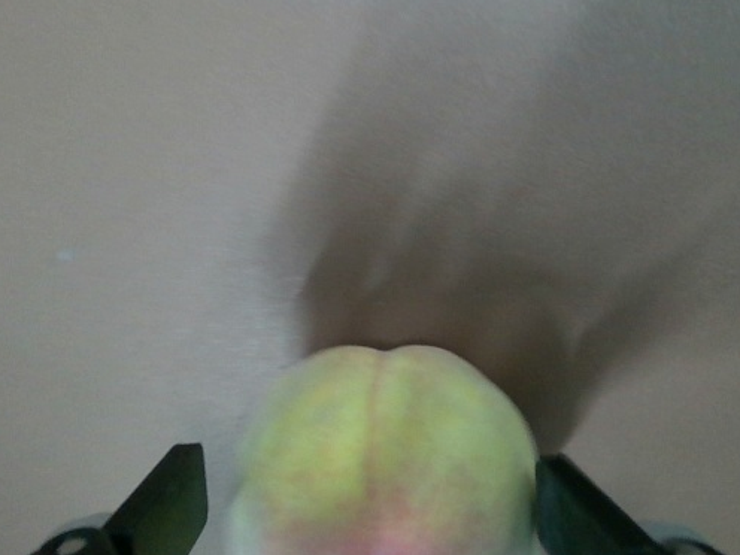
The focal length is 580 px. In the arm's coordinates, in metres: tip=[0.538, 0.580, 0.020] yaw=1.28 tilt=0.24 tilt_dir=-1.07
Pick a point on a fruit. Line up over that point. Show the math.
Fruit: pixel (388, 461)
Spot straight below the gripper: (375, 451)
Error right in the picture ≈ 0.011 m
Error up in the picture ≈ 0.021 m
Picture right, in the arm's axes = (cos(yaw), sin(yaw)) = (cos(1.28), sin(1.28)) = (0.287, 0.958)
Picture up, in the arm's axes = (-sin(yaw), cos(yaw)) = (-0.958, 0.287)
Move = error right × picture right + error up × picture up = 0.011 × (0.287, 0.958) + 0.021 × (-0.958, 0.287) = (-0.017, 0.017) m
Target = tip + move = (0.538, 0.580) + (-0.017, 0.017) = (0.521, 0.597) m
Distance to move = √((-0.017)² + 0.017²) = 0.024 m
Lined up before moving (within 0.02 m)? 0.024 ≥ 0.02, so no
